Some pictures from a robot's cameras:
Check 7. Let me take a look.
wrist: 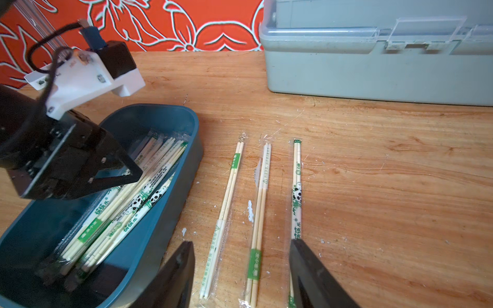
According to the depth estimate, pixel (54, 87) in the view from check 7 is 14.7 centimeters from the camera.
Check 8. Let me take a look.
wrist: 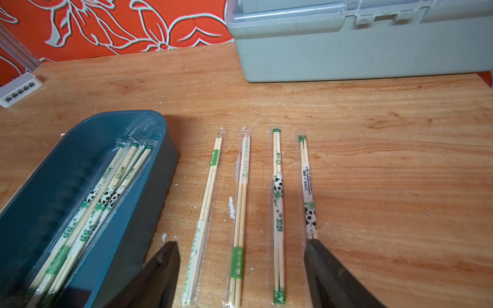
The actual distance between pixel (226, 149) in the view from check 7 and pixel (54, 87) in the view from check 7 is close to 20.7 centimeters.
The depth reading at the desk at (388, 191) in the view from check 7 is 23.5 centimeters.
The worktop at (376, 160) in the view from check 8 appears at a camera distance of 23.5 centimeters.
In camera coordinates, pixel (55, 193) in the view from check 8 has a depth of 23.4 centimeters.
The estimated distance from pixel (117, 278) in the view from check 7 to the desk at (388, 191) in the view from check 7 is 35.1 centimeters.
